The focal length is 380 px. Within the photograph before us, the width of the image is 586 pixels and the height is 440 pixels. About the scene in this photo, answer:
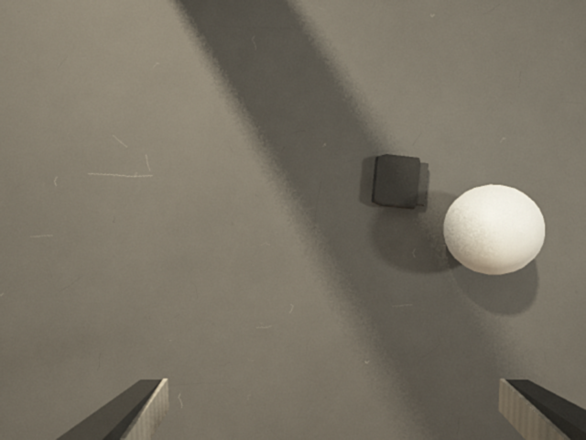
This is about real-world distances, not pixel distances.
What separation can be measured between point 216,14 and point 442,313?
0.263 metres

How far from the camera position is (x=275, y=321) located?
259 millimetres

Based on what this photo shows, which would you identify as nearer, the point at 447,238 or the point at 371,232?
the point at 447,238

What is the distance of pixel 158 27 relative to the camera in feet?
0.854

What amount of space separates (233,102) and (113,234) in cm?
12.2

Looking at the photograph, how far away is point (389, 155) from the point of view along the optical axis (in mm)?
258

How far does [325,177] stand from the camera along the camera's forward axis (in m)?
0.264

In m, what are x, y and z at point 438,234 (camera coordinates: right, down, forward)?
(0.103, 0.010, 0.267)

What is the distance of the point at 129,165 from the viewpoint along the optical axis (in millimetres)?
257

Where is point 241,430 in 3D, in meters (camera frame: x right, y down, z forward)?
(-0.035, 0.143, 0.256)

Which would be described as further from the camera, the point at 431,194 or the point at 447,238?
the point at 431,194

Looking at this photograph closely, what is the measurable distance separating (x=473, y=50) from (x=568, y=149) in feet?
0.326

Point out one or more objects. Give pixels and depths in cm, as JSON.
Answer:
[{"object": "plug", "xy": [399, 181], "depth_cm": 25.7}, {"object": "ball", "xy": [493, 229], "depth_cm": 21.4}]

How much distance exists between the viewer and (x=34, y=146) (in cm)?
25.4

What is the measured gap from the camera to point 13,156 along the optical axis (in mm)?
253

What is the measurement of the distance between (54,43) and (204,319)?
8.43 inches

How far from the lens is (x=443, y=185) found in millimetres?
268
